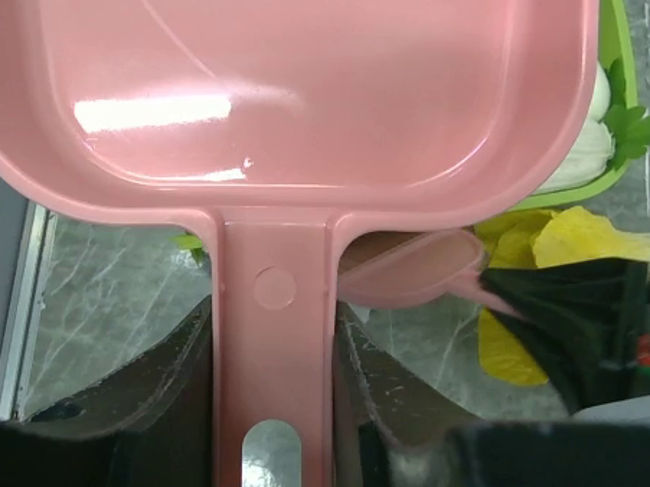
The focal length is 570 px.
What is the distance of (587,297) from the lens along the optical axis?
285 mm

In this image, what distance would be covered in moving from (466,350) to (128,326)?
0.905ft

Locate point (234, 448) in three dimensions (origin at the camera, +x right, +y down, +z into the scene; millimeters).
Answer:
(-18, 41, 112)

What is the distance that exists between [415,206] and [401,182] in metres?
0.01

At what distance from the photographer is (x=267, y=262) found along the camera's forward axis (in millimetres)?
114

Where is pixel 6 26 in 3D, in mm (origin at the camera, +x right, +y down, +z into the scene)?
(-72, -49, 124)

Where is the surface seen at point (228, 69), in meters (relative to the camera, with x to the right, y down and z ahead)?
(-0.023, -0.041, 0.132)

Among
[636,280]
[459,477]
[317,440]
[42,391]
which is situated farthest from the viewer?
[42,391]

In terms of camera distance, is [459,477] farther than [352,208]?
No

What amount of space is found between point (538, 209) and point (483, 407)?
0.17 metres

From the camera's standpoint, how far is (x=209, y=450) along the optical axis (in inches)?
4.23

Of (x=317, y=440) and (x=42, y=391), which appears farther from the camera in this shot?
(x=42, y=391)

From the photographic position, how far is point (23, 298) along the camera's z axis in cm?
45.3

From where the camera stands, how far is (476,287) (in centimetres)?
32.9

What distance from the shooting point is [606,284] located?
28.4 cm

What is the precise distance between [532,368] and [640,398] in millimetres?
209

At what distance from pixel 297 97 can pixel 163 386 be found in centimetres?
7.6

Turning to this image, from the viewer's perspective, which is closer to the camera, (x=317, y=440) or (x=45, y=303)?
(x=317, y=440)

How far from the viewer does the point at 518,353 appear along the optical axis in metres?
0.44

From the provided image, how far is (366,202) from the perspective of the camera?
131 millimetres

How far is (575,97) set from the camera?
0.12 meters

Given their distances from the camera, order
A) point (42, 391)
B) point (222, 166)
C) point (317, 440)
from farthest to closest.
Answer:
1. point (42, 391)
2. point (222, 166)
3. point (317, 440)
